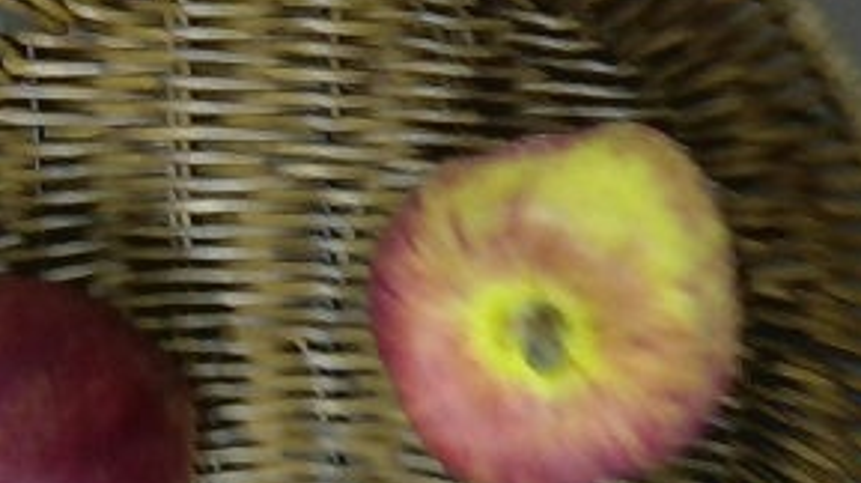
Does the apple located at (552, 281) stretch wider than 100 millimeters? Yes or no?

No

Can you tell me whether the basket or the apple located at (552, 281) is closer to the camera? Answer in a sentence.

The apple is closer.

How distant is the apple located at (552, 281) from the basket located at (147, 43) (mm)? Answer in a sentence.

I'd say 112 millimeters.

